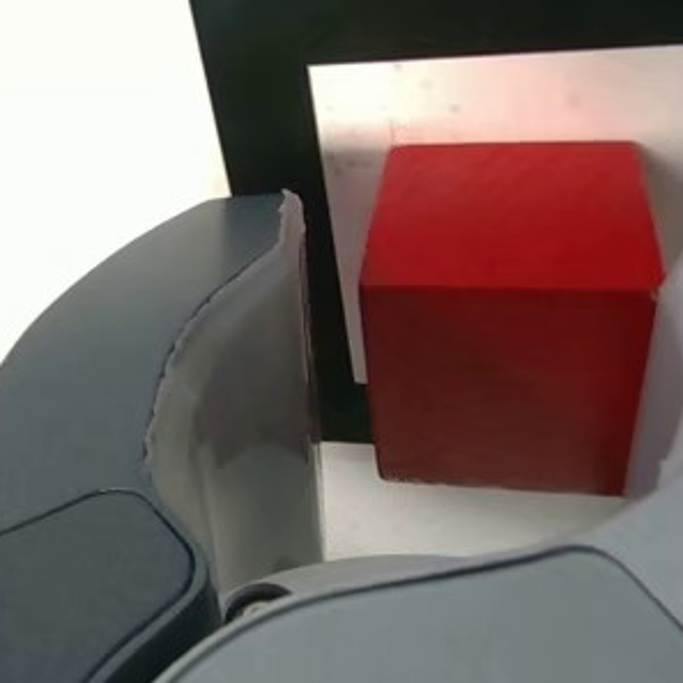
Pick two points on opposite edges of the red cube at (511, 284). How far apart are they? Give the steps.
Actual size ≈ 5.4 cm
Edges: (511, 143), (511, 486)
Size in the image = 486 − 143 = 343 px
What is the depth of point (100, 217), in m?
0.175
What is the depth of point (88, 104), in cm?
16.0
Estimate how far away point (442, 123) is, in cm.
14.8
